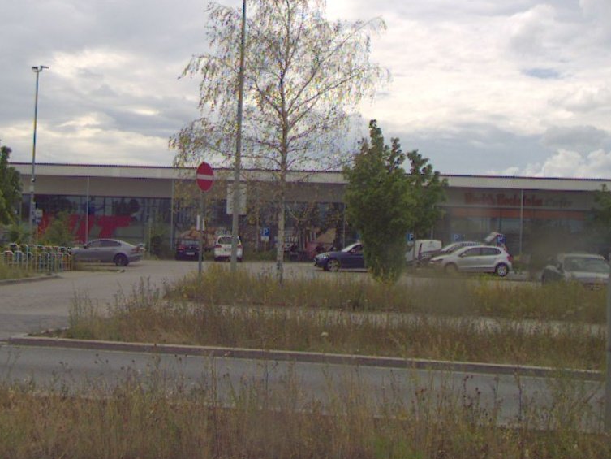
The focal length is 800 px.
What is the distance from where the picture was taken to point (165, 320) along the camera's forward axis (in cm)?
1064

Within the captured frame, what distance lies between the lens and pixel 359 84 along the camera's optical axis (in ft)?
60.2

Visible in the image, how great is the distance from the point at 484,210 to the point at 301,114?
1990 inches

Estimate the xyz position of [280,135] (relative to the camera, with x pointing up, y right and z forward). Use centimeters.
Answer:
(210, -63, 1871)

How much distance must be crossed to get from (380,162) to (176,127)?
25.7ft

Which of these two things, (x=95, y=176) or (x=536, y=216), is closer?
(x=95, y=176)

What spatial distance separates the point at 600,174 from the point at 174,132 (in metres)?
49.5

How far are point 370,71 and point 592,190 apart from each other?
46371 mm

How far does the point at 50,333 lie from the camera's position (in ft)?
32.5

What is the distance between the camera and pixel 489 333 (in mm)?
11726

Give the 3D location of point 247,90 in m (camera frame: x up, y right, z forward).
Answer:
(2.91, -1.30, 17.55)

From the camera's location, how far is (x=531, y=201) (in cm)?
6634

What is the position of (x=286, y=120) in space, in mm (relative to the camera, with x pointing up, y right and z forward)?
(2447, -495, 18839)

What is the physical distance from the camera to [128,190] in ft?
206

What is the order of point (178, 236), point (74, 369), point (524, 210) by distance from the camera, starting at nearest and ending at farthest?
point (74, 369)
point (178, 236)
point (524, 210)

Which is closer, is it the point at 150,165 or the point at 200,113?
the point at 200,113

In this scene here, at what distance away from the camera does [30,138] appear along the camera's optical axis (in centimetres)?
4260

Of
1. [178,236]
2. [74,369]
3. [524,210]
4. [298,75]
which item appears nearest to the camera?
[74,369]

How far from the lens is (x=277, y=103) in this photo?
17.3m

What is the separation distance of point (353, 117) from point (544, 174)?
46610 mm

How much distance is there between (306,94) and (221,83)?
6.67 ft

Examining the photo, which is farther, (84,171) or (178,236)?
(84,171)

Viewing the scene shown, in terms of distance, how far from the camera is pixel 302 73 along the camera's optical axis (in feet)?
59.8
